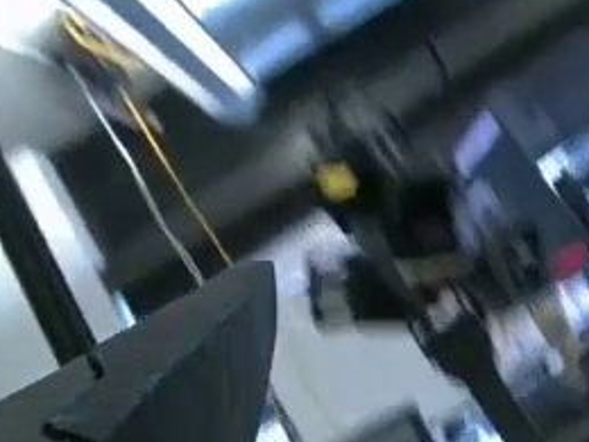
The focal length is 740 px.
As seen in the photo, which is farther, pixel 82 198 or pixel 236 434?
pixel 82 198

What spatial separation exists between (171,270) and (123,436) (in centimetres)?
304.4

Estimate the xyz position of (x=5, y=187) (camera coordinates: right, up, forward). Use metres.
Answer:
(-0.345, 0.044, 0.957)

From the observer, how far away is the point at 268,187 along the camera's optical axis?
9.867 feet

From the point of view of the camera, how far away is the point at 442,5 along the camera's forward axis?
284.0cm

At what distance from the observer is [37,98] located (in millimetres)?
2949

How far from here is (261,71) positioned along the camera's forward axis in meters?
3.07

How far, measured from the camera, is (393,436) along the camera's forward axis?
1856 millimetres

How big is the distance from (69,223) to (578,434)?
2.51 meters

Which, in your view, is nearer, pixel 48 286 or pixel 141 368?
pixel 141 368

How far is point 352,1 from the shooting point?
9.630 ft

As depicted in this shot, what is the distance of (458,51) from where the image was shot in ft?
9.21

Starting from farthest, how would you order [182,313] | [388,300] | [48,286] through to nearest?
[48,286], [388,300], [182,313]

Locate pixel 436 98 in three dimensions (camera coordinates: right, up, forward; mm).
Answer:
(562, 483, 2823)

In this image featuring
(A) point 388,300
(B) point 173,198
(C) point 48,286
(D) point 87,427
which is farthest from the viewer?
(B) point 173,198

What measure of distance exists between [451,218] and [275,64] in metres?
2.59

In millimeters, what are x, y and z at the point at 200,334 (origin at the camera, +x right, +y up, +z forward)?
(-10, -12, 84)

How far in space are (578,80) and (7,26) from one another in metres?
2.02

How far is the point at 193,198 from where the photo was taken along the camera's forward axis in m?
3.10

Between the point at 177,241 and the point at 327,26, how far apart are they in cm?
106.0

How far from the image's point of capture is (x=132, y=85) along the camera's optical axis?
318.3 cm

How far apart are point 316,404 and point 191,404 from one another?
3047 mm
